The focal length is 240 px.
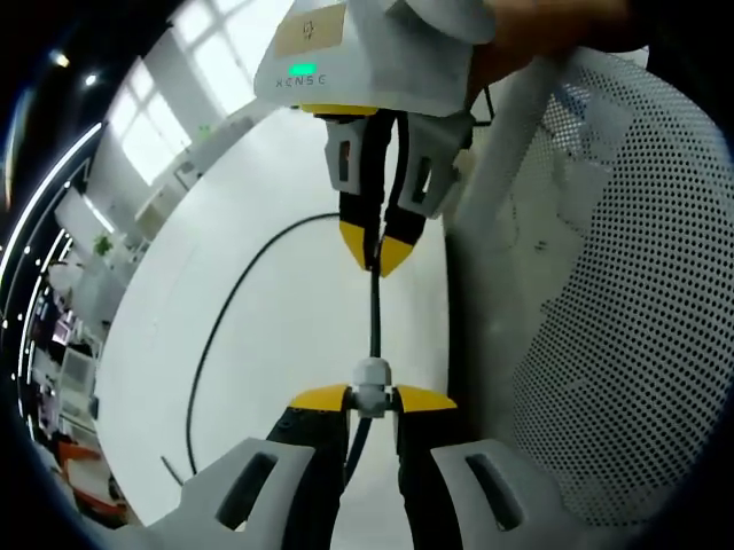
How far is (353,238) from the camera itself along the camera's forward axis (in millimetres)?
170

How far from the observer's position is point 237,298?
326 mm

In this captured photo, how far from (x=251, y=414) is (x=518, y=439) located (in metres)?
0.267

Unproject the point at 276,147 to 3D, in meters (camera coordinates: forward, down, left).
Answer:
(0.711, -0.456, 0.326)

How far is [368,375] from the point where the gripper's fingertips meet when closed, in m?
0.011

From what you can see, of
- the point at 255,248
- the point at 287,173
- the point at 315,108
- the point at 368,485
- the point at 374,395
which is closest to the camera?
the point at 315,108

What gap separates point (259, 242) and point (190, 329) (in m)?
0.200

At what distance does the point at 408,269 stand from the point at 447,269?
0.048 m

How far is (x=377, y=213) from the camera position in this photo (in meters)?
0.164

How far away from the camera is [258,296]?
0.315m

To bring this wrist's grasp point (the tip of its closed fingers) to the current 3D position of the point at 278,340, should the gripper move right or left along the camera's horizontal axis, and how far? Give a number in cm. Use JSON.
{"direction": "left", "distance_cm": 11.2}

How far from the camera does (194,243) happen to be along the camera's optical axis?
51.0 centimetres

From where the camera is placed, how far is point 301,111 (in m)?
1.023

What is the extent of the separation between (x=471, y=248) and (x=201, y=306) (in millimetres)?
430

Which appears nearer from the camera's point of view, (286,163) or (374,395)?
(374,395)

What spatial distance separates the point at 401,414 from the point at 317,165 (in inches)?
20.82

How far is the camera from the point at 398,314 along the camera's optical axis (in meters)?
0.237

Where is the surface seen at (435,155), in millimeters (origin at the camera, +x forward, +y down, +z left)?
(105, -60, -32)

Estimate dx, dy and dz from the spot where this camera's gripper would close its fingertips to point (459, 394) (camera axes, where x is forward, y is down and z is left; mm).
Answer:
(69, 43, -74)

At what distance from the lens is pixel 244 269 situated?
358mm

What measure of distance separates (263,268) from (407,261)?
218mm

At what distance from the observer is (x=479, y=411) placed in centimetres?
16.6

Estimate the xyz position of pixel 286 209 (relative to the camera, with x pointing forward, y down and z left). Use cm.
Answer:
(42.3, -13.0, 15.8)

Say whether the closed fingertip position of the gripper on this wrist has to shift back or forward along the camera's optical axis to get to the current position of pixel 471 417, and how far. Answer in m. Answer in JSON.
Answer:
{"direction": "forward", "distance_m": 0.051}

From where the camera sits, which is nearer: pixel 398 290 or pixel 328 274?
pixel 398 290

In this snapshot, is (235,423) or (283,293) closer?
(235,423)

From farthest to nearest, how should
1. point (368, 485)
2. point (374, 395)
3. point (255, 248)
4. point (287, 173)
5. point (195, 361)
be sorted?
point (287, 173) → point (255, 248) → point (195, 361) → point (368, 485) → point (374, 395)
